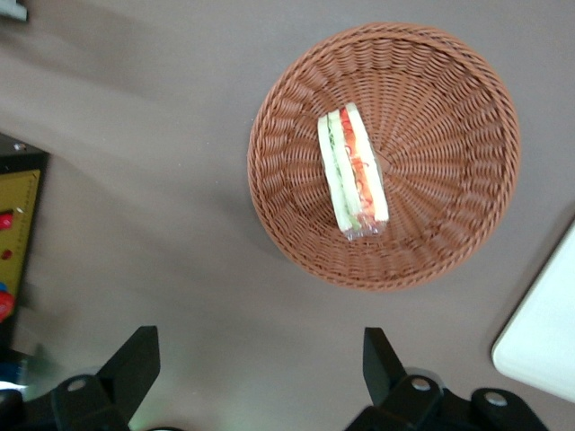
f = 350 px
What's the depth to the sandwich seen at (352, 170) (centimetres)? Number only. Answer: 35
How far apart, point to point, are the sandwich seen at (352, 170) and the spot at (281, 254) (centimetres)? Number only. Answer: 18
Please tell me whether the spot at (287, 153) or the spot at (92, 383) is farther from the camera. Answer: spot at (287, 153)
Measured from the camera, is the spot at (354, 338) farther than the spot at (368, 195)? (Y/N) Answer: Y
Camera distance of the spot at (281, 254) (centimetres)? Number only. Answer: 48
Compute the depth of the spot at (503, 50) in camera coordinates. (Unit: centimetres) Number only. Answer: 39
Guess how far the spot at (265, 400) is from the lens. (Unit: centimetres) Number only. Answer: 54
